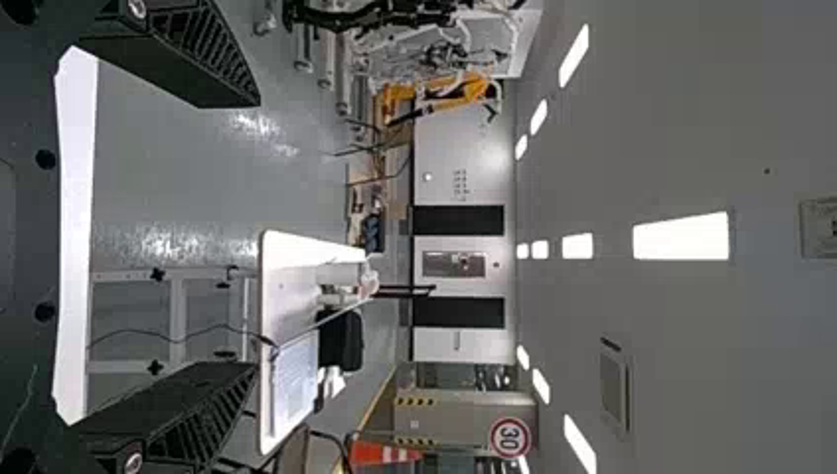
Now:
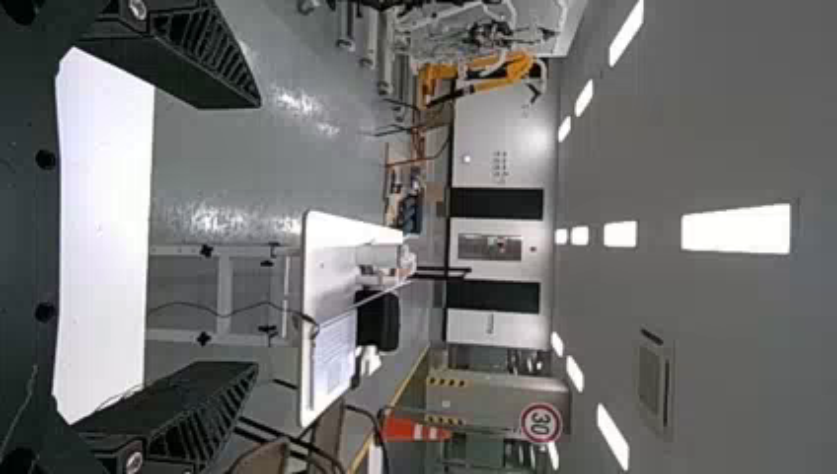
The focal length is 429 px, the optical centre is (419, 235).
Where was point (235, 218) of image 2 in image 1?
[190, 241]
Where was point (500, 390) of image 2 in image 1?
[468, 406]
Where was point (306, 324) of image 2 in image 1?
[265, 347]
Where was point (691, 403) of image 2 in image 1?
[651, 408]
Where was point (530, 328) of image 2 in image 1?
[496, 344]
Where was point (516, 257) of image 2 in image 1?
[479, 273]
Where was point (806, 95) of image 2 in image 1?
[733, 113]
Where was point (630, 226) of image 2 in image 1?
[586, 238]
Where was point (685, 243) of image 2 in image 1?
[637, 253]
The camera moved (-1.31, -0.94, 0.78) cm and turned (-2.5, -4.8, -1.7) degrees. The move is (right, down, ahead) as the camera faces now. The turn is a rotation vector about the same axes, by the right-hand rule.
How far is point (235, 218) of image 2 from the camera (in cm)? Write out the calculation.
Same point in image 1: (190, 241)
Lens distortion: small
With the camera's turn undone = (190, 241) rotated by (2.5, 4.8, 1.7) degrees = (234, 216)
Shift in y = 216 - 218 = -2 px, too small to triangulate
Depth: about 204.2 cm
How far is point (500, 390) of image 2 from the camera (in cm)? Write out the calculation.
Same point in image 1: (468, 406)
Lens distortion: small
With the camera's turn undone = (468, 406) rotated by (2.5, 4.8, 1.7) degrees = (499, 389)
Shift in x = 499 - 500 = -1 px, too small to triangulate
Depth: about 784.4 cm
